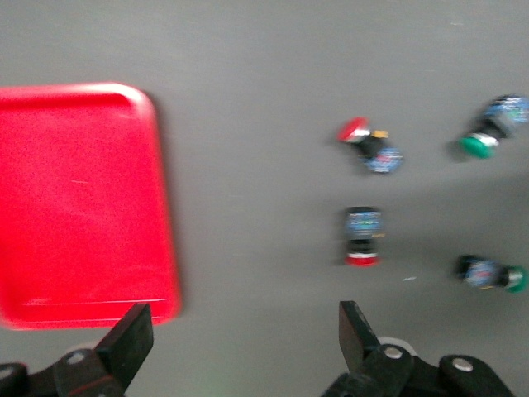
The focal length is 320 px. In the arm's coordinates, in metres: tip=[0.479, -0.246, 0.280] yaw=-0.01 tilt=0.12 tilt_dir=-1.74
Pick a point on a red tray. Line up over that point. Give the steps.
Red tray: pixel (83, 199)
Where the gripper would land: (263, 203)
Gap right in the image: about -0.250 m
Gap up in the image: about 0.011 m
Image right, in the arm's axes = (cos(yaw), sin(yaw)) = (cos(-0.01), sin(-0.01)) = (1.000, -0.010)
Image up, in the arm's axes = (-sin(yaw), cos(yaw)) = (0.010, 1.000)
Move = gap right * image right + gap up * image up = -0.250 * (1.000, -0.010) + 0.011 * (0.010, 1.000) = (-0.250, 0.013) m
New position = tip + move = (0.479, -0.246) + (-0.250, 0.013) = (0.229, -0.233) m
Length of the move = sqrt((-0.250)^2 + 0.013^2) = 0.250 m
Lined up already (within 0.02 m)? 0.250 >= 0.02, so no
